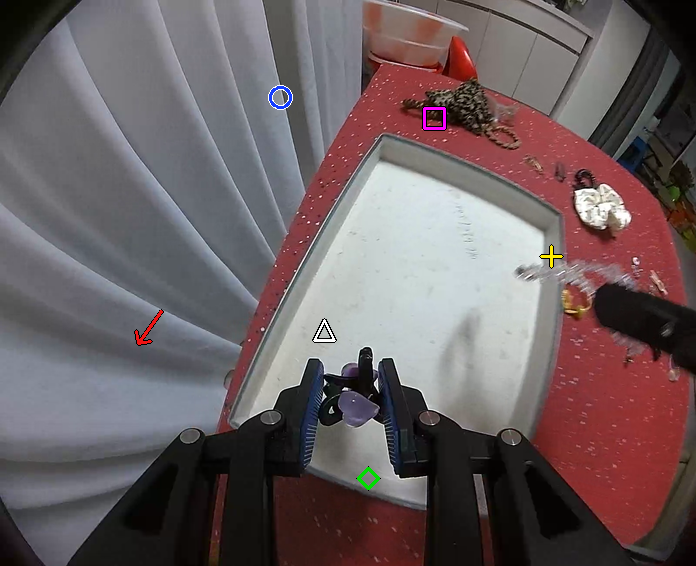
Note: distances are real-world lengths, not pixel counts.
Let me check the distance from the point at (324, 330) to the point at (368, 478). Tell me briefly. I get 120 mm.
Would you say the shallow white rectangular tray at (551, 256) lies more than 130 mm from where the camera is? yep
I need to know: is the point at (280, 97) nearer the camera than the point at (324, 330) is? nope
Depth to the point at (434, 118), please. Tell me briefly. Approximately 308 mm.
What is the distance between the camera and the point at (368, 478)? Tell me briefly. The camera is 158 mm from the point at (368, 478).
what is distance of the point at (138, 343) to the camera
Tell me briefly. I'd estimate 294 mm.
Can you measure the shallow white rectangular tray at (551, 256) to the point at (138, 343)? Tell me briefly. Roughly 521 mm in a straight line.
